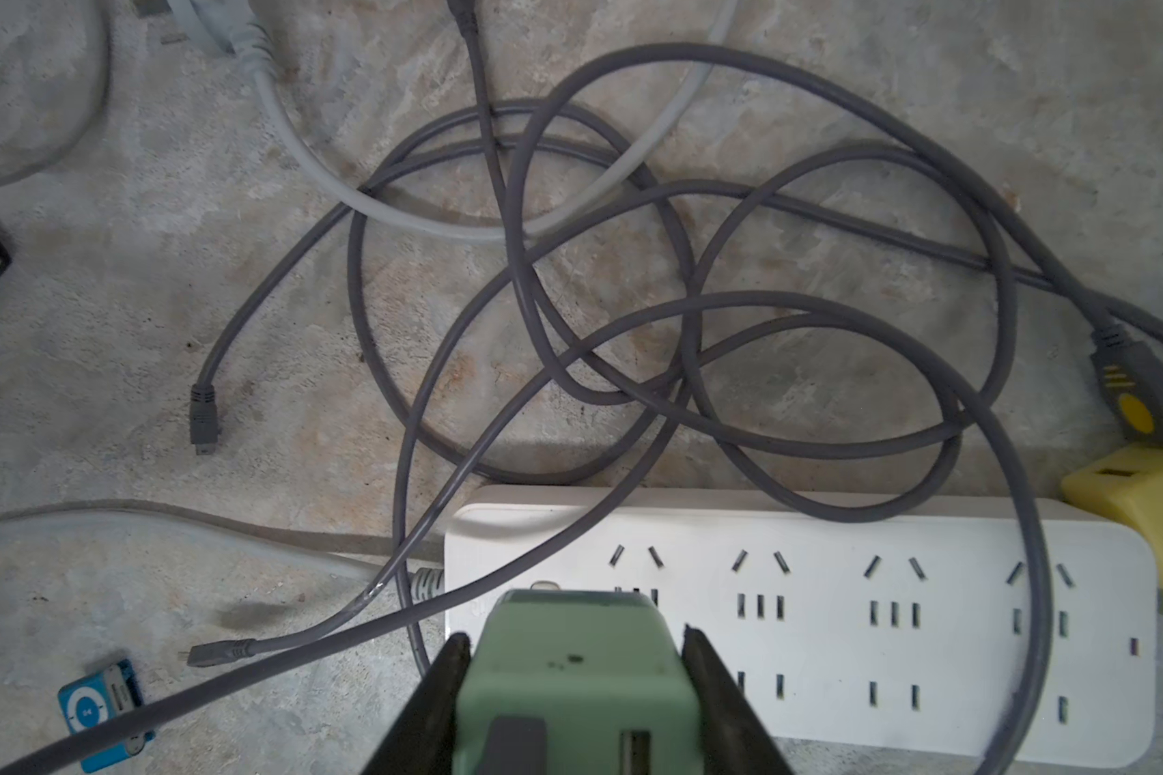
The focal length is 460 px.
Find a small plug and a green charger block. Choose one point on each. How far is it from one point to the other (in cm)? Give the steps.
Small plug: pixel (203, 412), depth ≈ 21.1 cm
Green charger block: pixel (576, 662), depth ≈ 8.3 cm
Difference in the image plane ≈ 17.3 cm
Depth difference = 21.1 - 8.3 = 12.8 cm
Distance = sqrt(difference in the image plane^2 + depth difference^2) = sqrt(17.3^2 + 12.8^2) = 21.5 cm
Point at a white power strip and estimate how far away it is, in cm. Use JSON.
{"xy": [863, 625], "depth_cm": 15.3}
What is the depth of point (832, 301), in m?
0.169
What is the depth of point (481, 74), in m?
0.196
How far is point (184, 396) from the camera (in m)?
0.223
